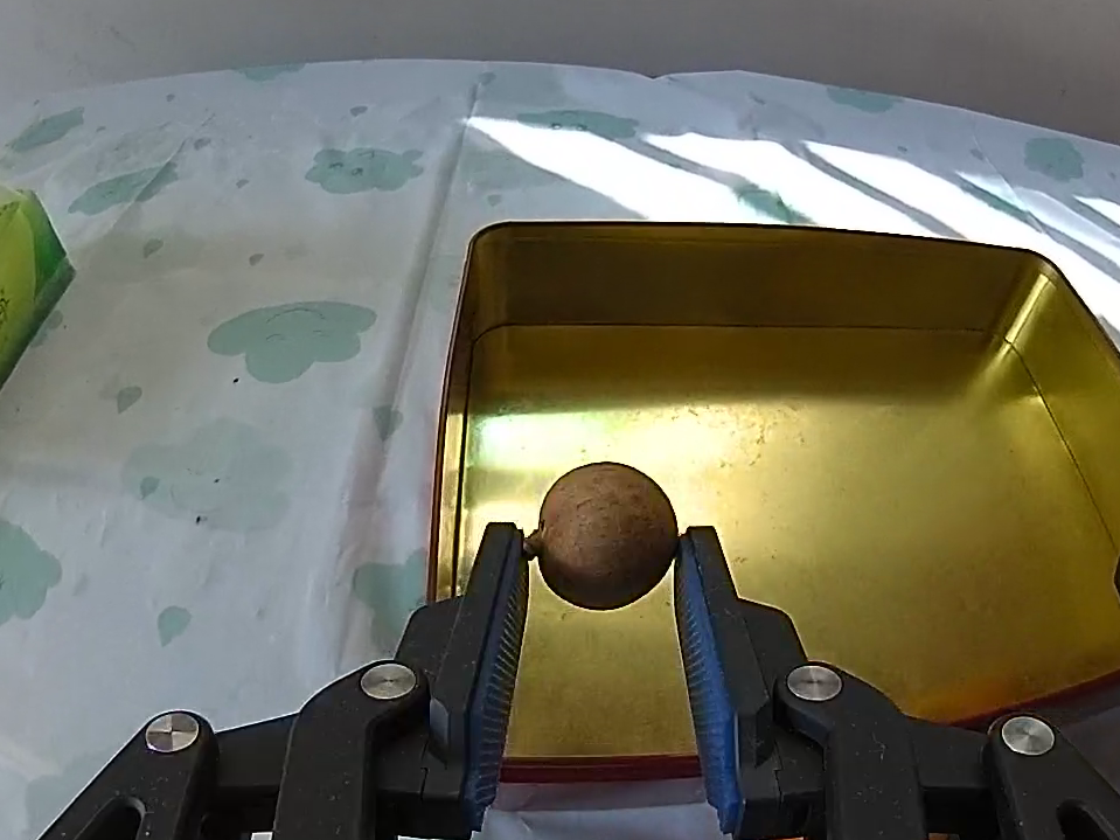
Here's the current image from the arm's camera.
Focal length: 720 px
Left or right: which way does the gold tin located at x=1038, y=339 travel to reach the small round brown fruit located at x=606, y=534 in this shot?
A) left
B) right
A)
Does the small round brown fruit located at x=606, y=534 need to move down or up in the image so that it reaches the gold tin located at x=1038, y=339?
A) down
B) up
B)
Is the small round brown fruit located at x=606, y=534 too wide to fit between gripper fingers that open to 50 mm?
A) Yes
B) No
B)
